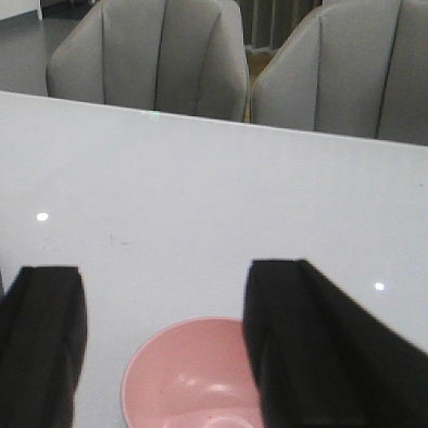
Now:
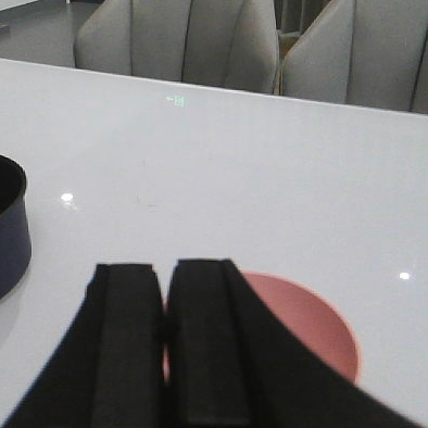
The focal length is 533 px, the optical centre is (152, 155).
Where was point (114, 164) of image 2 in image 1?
[88, 199]
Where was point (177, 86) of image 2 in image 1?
[150, 114]
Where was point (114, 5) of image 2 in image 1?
[86, 32]
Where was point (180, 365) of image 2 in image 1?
on the gripper
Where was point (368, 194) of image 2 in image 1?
[337, 225]
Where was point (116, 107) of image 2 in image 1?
[90, 137]
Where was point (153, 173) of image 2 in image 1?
[127, 207]
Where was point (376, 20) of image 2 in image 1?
[341, 44]
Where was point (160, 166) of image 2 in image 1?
[134, 200]
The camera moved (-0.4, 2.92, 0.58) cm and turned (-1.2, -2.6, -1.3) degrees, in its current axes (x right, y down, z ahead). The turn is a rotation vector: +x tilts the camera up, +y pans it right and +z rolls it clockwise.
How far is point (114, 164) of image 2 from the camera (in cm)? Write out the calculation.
In image 1: (88, 199)
Lens distortion: small
Without the rotation = (88, 199) rotated by (1.2, 2.6, 1.3) degrees = (112, 186)
Disparity in y = 186 - 164 = 22 px
Pixels from centre = 186 - 155 = 31 px
Depth = (focal length * move down - pixels from centre * move ahead) / disparity = (533 * 2.92 - 31 * 0.58) / 22 = (1556.36 - 17.98) / 22 = 1538.38 / 22 = 69.9 cm
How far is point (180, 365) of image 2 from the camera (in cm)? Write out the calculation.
In image 1: it moves with the camera, so can't triangulate
Estimated depth: about 8.9 cm
